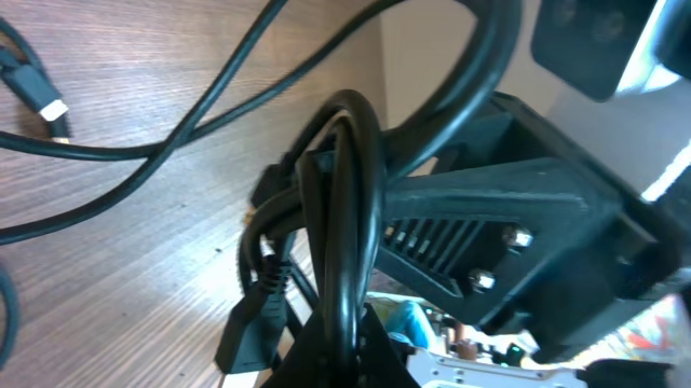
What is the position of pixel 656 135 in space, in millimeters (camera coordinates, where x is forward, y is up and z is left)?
(101, 17, -91)

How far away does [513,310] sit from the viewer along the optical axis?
122 mm

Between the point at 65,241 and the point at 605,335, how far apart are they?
0.288 metres

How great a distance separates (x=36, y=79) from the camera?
0.668 feet

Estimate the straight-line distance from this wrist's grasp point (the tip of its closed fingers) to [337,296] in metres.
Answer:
0.026

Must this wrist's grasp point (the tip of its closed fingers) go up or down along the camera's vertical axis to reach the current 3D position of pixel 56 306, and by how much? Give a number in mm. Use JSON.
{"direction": "down", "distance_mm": 37}

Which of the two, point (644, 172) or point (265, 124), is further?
point (265, 124)

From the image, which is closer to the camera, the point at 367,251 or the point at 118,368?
the point at 367,251

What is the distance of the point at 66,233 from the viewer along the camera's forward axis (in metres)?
0.224

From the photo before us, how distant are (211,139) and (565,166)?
1.010 ft

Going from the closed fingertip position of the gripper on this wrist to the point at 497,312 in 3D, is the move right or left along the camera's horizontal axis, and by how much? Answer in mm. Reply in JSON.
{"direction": "right", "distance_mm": 55}

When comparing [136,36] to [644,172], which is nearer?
[644,172]

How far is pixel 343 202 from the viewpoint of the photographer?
0.081m

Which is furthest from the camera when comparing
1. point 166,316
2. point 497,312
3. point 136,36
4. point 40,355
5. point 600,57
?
point 166,316

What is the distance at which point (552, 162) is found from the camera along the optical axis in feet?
0.346

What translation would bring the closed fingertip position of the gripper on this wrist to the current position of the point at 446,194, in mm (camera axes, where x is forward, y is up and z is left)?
(1, 34, -29)

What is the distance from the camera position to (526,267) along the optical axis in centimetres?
10.9

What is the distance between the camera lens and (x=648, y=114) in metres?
0.102

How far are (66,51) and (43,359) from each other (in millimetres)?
194

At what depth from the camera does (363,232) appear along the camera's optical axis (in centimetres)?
7.8

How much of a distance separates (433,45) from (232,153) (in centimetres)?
61.0

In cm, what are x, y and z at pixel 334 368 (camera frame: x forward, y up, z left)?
(7.0, -3.5, 0.2)

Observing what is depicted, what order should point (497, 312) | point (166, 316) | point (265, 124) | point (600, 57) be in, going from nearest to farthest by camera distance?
1. point (600, 57)
2. point (497, 312)
3. point (166, 316)
4. point (265, 124)

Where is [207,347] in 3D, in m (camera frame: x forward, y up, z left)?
(0.343, -0.151, 0.137)

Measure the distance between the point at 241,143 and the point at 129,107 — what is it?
128 mm

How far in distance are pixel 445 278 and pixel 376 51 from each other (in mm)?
752

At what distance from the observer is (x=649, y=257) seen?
3.87 inches
